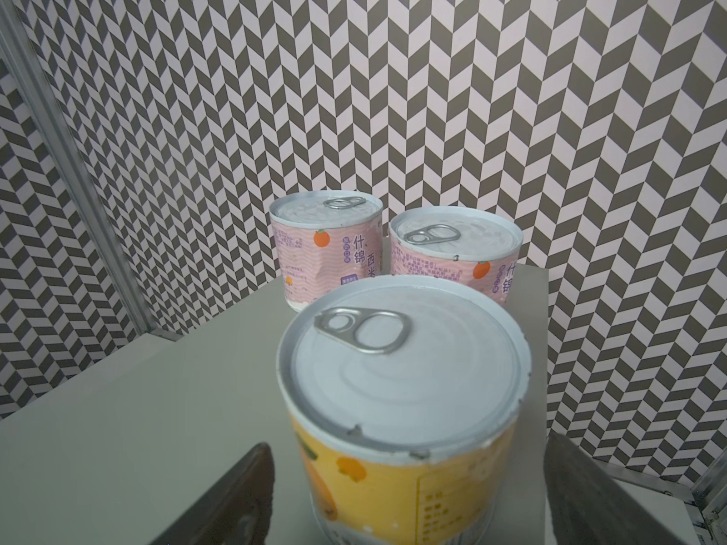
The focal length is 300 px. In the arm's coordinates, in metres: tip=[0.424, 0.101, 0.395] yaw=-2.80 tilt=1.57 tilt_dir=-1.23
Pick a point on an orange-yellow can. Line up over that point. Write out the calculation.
Orange-yellow can: pixel (405, 360)
Going straight down, the gripper lands at: (397, 460)
Gap right in the image ≈ 0.002 m
Gap up in the image ≈ 0.006 m
Image right, in the arm's axes = (cos(yaw), sin(yaw)) = (cos(-2.80), sin(-2.80)) = (-0.942, -0.335)
Image up, in the arm's axes = (-sin(yaw), cos(yaw)) = (0.335, -0.942)
Move = gap right × image right + gap up × image up = 0.002 × (-0.942, -0.335) + 0.006 × (0.335, -0.942) = (0.000, -0.006) m
Goal = tip + move = (0.424, 0.101) + (0.000, -0.006) = (0.424, 0.095) m
Distance to move = √(0.000² + (-0.006)²) = 0.006 m
Lined up already (within 0.02 m)? 0.006 < 0.02, so yes
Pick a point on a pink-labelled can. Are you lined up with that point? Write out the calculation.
Pink-labelled can: pixel (460, 245)
Going straight down, the gripper lands at: (397, 460)
Gap right in the image ≈ 0.033 m
Gap up in the image ≈ 0.090 m
Image right, in the arm's axes = (cos(yaw), sin(yaw)) = (cos(-2.80), sin(-2.80)) = (-0.942, -0.335)
Image up, in the arm's axes = (-sin(yaw), cos(yaw)) = (0.335, -0.942)
Move = gap right × image right + gap up × image up = 0.033 × (-0.942, -0.335) + 0.090 × (0.335, -0.942) = (-0.001, -0.096) m
Goal = tip + move = (0.424, 0.101) + (-0.001, -0.096) = (0.423, 0.005) m
Distance to move = √((-0.001)² + (-0.096)²) = 0.096 m
Lined up (within 0.02 m)? 0.096 ≥ 0.02, so no
